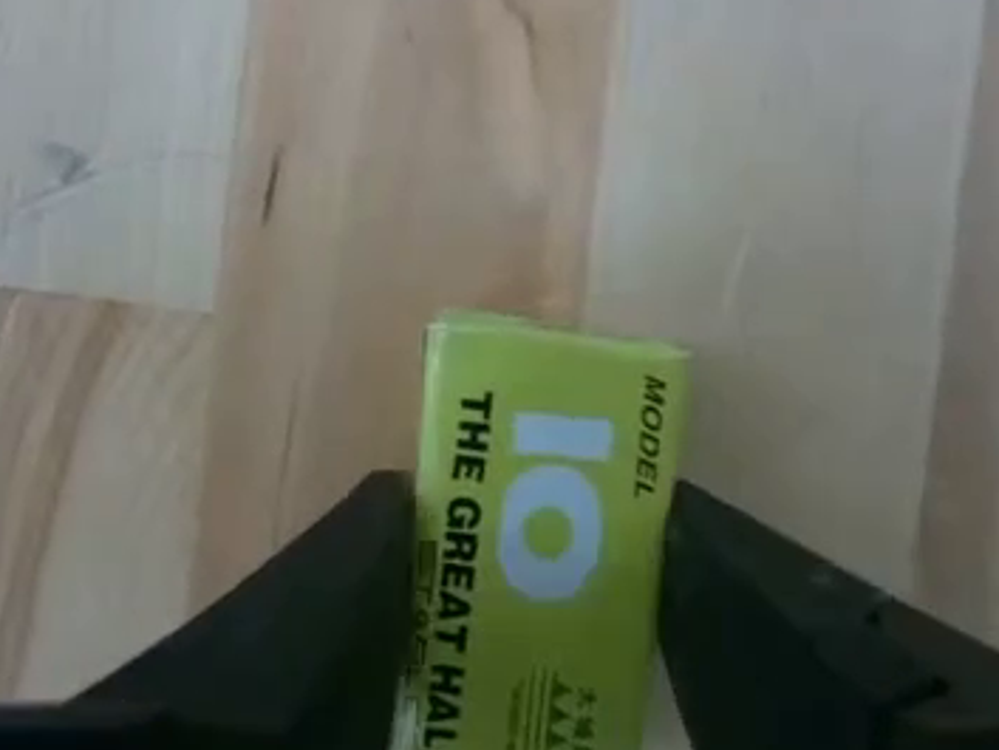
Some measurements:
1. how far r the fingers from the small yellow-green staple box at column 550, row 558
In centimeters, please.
1.7 cm
